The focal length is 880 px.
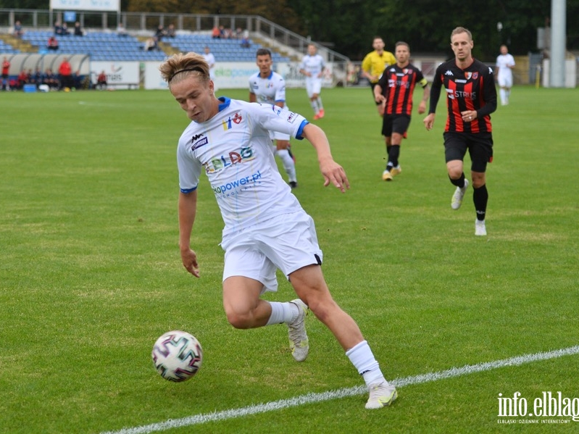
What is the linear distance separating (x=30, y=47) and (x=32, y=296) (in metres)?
50.8

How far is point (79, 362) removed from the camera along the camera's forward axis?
5577 mm

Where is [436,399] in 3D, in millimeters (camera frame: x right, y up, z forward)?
(817, -1014, 4909)

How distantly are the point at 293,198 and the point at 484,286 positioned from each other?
291 centimetres

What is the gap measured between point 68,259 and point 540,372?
4953mm

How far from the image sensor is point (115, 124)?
84.9ft

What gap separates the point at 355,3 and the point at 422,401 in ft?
253

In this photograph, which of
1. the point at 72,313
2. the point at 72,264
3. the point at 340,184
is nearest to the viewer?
the point at 340,184

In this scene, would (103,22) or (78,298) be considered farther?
(103,22)

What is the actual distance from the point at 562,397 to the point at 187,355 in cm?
213

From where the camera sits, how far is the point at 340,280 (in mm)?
7799

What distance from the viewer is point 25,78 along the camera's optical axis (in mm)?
48915

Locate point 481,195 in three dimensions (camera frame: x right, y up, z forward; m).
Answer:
(2.16, 0.24, 9.92)

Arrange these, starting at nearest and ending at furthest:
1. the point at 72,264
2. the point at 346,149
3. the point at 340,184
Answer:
the point at 340,184 < the point at 72,264 < the point at 346,149

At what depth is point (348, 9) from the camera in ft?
259

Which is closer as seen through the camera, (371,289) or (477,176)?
(371,289)

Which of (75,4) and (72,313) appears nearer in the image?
(72,313)

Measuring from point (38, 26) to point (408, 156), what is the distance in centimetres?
4454

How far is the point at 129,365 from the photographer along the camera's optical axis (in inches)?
218

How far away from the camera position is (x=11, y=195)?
41.5 feet

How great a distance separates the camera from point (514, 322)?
6.46m

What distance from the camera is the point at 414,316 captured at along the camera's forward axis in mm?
6632

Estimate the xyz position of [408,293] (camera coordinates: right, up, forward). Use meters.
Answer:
(0.99, -0.63, 7.36)
